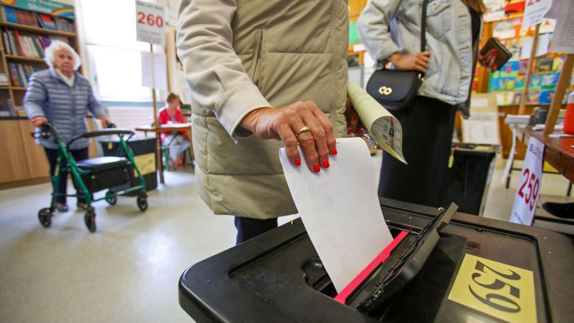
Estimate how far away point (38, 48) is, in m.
3.393
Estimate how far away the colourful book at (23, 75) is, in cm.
331.6
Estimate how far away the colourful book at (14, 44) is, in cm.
322.9
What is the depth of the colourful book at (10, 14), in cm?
317.3
